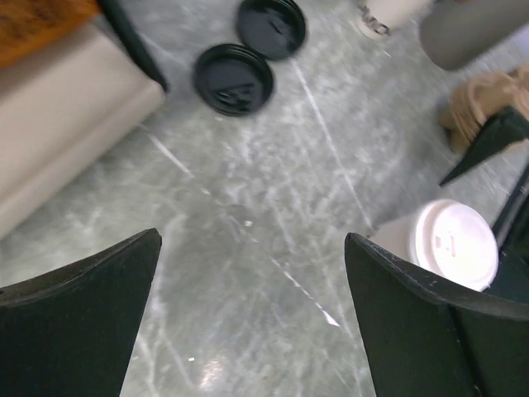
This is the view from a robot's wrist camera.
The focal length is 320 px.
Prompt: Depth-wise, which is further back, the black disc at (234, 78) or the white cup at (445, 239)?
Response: The black disc

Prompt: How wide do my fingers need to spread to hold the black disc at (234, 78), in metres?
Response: 0.086 metres

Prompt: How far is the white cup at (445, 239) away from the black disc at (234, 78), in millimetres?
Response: 277 millimetres

